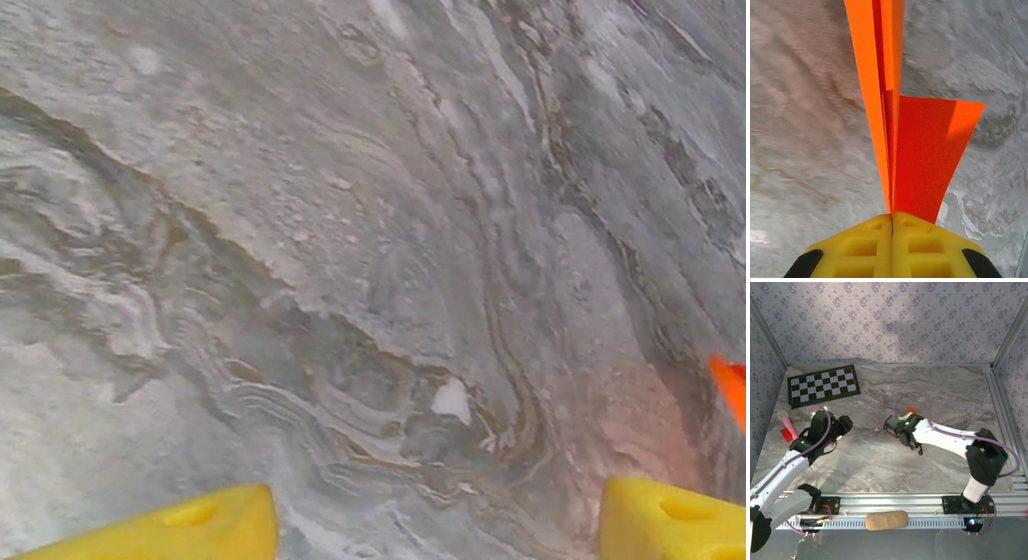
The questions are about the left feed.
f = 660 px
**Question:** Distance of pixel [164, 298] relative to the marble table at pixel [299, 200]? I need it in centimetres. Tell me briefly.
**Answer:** Straight-line distance, the marble table at pixel [299, 200] to pixel [164, 298]: 6.5 cm.

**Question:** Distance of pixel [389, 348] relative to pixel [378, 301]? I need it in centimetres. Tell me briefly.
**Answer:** Straight-line distance, pixel [378, 301] to pixel [389, 348]: 2.0 cm.

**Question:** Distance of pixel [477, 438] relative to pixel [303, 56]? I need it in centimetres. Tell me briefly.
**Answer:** Straight-line distance, pixel [303, 56] to pixel [477, 438]: 17.9 cm.

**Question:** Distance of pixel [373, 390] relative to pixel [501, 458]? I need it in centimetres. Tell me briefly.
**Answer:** Straight-line distance, pixel [501, 458] to pixel [373, 390]: 7.4 cm.

